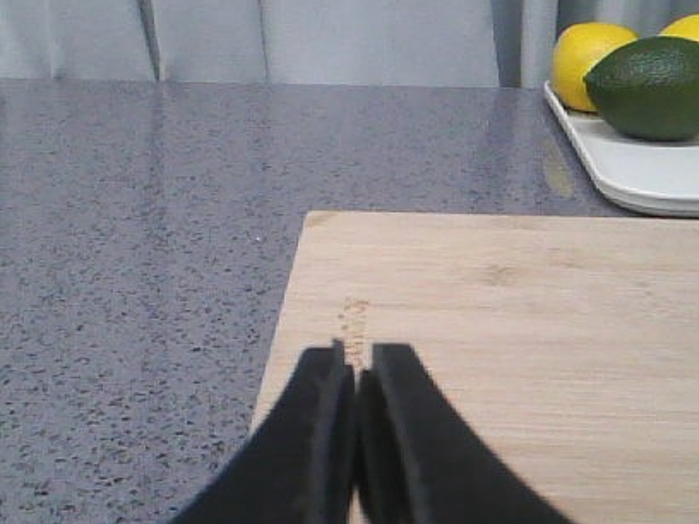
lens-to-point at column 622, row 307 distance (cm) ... 30
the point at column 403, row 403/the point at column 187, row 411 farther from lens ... point at column 187, row 411
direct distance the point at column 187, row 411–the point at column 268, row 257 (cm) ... 12
